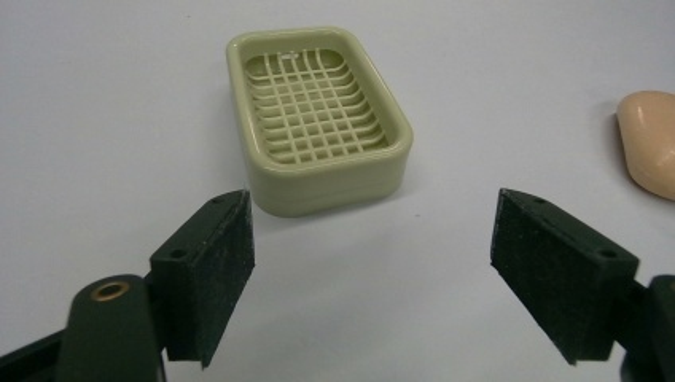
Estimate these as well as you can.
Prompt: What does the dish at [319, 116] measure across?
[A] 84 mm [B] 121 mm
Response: A

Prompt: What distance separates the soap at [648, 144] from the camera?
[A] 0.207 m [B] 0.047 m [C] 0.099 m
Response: A

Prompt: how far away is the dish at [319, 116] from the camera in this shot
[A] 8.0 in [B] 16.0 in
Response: A

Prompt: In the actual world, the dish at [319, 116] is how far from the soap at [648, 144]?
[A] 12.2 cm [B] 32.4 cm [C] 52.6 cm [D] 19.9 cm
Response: D

